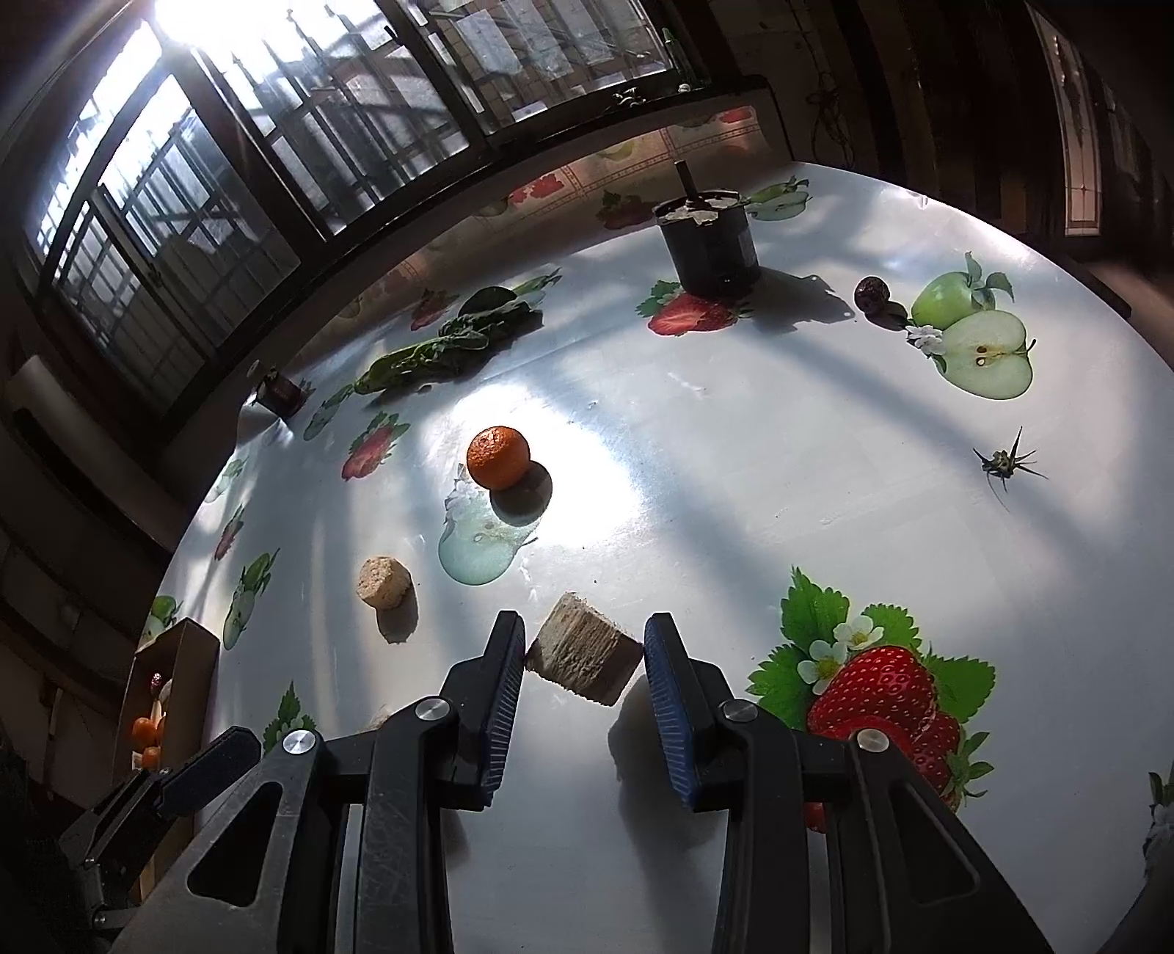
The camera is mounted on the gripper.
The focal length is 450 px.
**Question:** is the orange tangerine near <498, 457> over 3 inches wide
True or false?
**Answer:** false

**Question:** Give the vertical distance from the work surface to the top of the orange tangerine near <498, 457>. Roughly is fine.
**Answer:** Measured up from the work surface, the highest point of the orange tangerine near <498, 457> is at 1 inch.

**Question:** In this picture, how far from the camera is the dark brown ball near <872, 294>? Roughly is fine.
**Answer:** The distance from the camera to the dark brown ball near <872, 294> comes out to 7 inches.

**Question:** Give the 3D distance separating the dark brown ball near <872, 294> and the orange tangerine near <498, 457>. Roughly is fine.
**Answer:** The vector from the dark brown ball near <872, 294> to the orange tangerine near <498, 457> has a length of 9 inches.

